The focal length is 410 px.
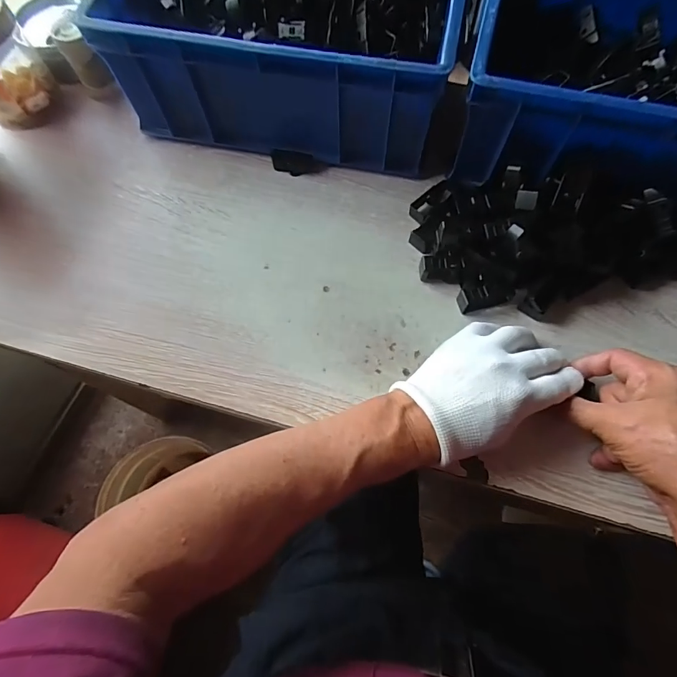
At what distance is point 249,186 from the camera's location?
45.8 centimetres

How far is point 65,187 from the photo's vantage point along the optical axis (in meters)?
0.468

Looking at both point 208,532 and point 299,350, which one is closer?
point 208,532

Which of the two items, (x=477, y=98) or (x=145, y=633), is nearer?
(x=145, y=633)

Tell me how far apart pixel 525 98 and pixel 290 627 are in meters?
0.512

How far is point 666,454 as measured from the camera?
0.274 meters

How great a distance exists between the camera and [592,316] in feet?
1.305

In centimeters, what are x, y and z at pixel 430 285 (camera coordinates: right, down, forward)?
(9.2, -5.3, 41.2)

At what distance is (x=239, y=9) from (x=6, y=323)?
37.0 centimetres

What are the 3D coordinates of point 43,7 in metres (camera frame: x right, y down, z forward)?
(-0.356, -0.399, 0.499)

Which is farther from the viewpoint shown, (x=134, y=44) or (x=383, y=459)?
(x=134, y=44)

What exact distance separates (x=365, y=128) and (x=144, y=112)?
24.7 centimetres

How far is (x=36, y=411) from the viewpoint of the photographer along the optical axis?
1.158 m

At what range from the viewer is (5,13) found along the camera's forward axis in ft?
1.397

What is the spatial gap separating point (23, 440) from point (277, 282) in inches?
44.33

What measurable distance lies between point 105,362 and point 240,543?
0.219 metres

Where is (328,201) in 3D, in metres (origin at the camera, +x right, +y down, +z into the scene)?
(-0.011, -0.150, 0.451)

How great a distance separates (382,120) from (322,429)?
0.964 feet

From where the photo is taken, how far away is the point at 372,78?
358 millimetres

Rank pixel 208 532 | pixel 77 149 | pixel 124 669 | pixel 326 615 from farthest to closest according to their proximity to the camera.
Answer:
1. pixel 77 149
2. pixel 326 615
3. pixel 208 532
4. pixel 124 669

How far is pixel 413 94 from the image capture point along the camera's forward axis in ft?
1.211

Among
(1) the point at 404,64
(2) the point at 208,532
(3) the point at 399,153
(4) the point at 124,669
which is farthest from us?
(3) the point at 399,153

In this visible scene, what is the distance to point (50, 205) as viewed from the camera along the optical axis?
1.514 ft
